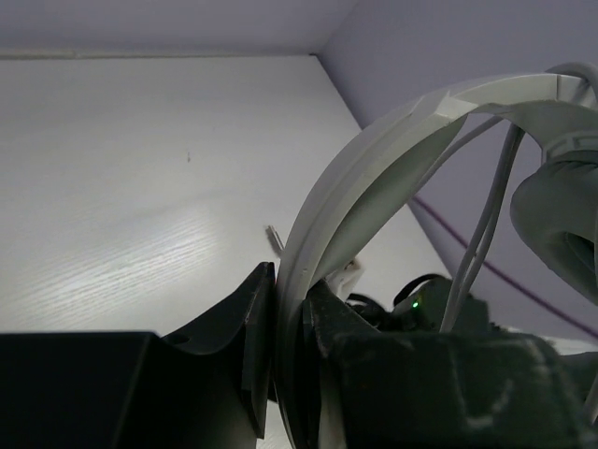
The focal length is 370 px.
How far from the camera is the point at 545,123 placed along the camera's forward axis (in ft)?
0.430

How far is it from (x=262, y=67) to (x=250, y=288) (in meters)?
0.746

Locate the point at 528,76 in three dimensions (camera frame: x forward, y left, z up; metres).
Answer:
(0.110, -0.069, 0.047)

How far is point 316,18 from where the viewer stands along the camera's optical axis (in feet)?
2.524

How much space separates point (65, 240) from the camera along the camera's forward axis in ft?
1.395

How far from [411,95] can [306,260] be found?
0.770 m

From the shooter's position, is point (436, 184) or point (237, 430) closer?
point (237, 430)

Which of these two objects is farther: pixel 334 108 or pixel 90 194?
pixel 334 108

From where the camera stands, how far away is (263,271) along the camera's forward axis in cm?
13.0

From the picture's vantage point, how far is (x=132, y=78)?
57.1 centimetres

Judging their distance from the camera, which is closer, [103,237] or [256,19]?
[103,237]

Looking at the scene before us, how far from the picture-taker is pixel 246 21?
67.0cm

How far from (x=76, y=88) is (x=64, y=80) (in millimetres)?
16

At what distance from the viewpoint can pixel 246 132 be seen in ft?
2.167

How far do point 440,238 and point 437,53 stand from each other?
1.274 feet

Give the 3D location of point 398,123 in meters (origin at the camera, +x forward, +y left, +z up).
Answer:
(0.108, -0.029, 0.032)

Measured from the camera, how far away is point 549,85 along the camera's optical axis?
11.2 centimetres
